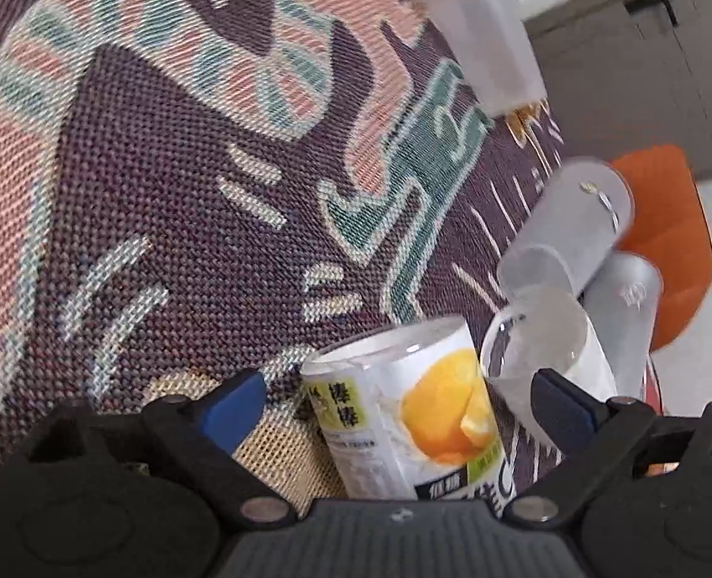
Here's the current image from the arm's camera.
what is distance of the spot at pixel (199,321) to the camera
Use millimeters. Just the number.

148

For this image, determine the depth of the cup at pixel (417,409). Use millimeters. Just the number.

133

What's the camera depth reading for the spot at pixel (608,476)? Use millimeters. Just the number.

66

